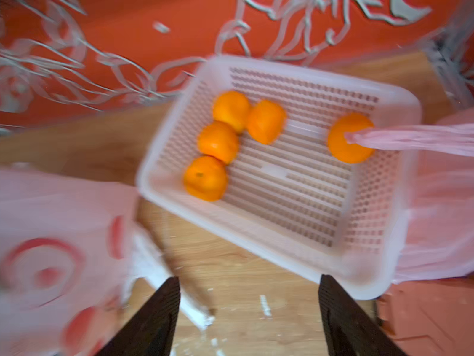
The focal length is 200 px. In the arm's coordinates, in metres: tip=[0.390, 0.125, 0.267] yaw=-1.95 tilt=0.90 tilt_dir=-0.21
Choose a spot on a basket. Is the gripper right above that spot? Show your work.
Basket: at (314, 211)
Going straight down, the gripper lands at: (283, 274)
Gap right in the picture: about 0.058 m
Gap up in the picture: about 0.090 m
Picture right, in the arm's axes = (cos(yaw), sin(yaw)) = (cos(-1.95), sin(-1.95)) = (-0.370, -0.929)
Picture up, in the arm's axes = (-sin(yaw), cos(yaw)) = (0.929, -0.370)
Move = gap right * picture right + gap up * picture up = 0.058 * (-0.370, -0.929) + 0.090 * (0.929, -0.370) = (0.062, -0.087) m
Goal = tip + move = (0.390, 0.125) + (0.062, -0.087) = (0.452, 0.038) m
Distance to move = sqrt(0.062^2 + (-0.087)^2) = 0.107 m
Lined up (within 0.02 m)? 0.107 >= 0.02, so no
